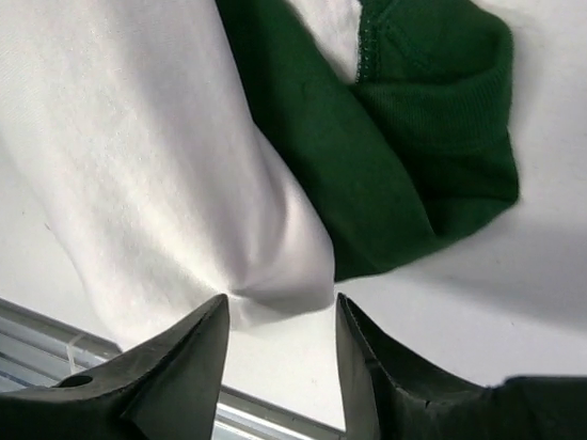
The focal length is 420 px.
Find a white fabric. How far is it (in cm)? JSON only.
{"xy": [114, 98], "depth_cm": 12.8}
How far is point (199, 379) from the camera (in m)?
0.109
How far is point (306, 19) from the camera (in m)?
0.147
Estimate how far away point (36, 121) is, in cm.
13.7
